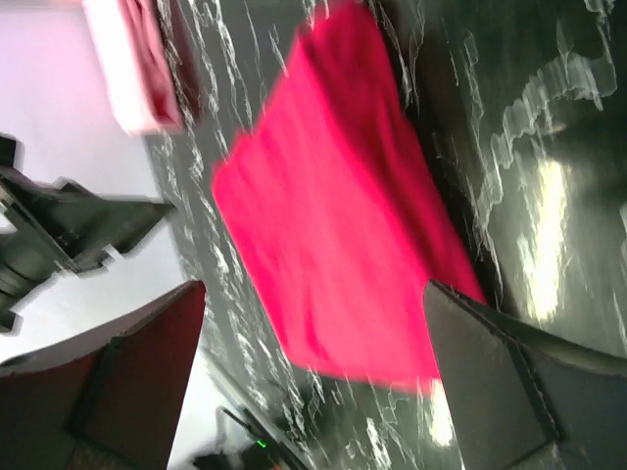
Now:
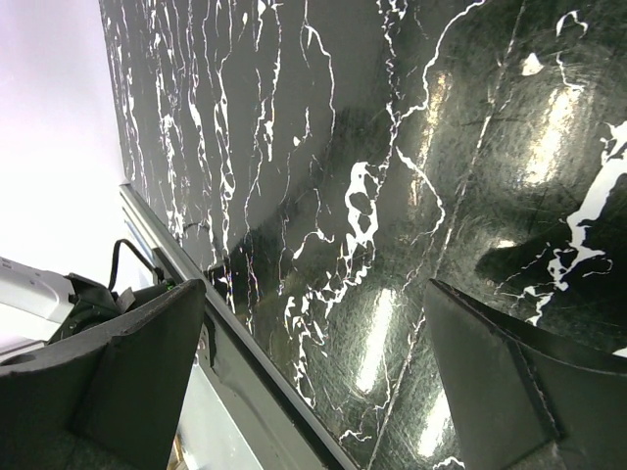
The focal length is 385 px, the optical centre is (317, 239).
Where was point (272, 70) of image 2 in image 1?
hidden
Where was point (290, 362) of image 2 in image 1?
out of view
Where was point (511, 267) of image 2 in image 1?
out of view
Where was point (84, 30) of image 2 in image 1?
[162, 259]
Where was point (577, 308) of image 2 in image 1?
out of view
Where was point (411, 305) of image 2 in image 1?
out of view
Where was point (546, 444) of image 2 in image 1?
on the gripper
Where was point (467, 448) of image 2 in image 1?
on the gripper
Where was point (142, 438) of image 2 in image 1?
on the gripper
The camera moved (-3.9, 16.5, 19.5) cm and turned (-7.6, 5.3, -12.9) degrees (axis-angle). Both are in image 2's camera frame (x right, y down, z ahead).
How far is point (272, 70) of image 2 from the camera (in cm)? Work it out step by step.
In image 1: hidden, so can't triangulate
Estimated depth ≈ 23.3 cm
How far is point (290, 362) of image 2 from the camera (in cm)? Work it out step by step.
In image 1: out of view, so can't triangulate
Estimated depth ≈ 30.8 cm
